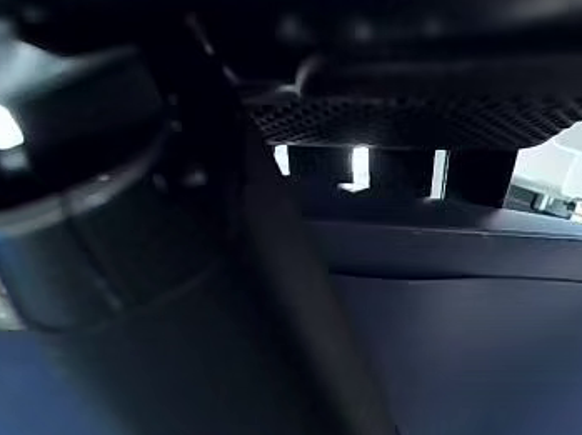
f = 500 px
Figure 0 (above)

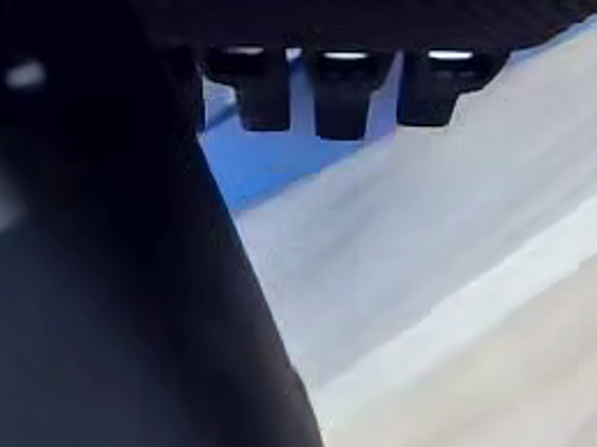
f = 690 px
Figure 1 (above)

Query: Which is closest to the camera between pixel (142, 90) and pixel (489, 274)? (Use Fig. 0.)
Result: pixel (142, 90)
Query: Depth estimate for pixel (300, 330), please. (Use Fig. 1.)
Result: around 0.209 metres
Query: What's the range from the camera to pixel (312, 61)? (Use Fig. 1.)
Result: around 0.114 metres
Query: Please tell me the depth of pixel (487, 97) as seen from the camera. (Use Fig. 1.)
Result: around 0.208 metres
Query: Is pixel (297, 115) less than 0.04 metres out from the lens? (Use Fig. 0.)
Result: nope
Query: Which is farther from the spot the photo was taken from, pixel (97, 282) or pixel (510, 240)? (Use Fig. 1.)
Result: pixel (510, 240)
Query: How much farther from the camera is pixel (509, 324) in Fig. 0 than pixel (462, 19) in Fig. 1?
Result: 0.023 metres
